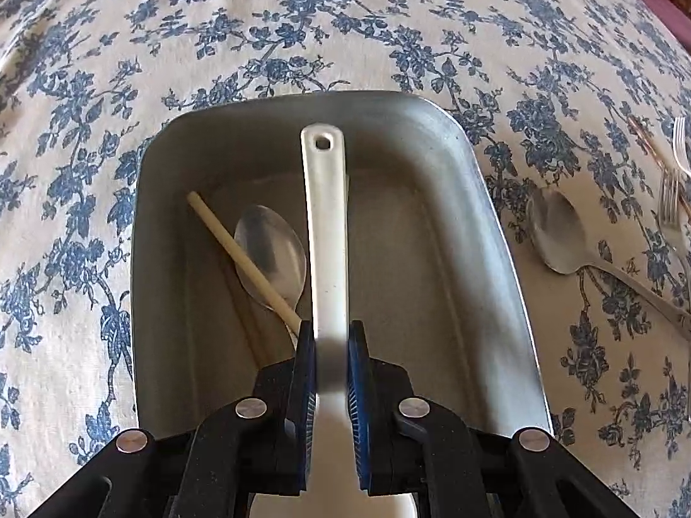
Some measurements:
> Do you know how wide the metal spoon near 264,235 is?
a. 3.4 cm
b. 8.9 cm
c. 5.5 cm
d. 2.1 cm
d. 2.1 cm
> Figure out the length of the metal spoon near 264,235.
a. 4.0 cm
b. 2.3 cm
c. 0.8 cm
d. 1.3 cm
a. 4.0 cm
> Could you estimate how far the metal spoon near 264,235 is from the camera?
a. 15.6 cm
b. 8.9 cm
a. 15.6 cm
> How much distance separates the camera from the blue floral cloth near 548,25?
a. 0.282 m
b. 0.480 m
a. 0.282 m
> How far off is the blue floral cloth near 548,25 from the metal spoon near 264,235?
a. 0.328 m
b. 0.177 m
a. 0.328 m
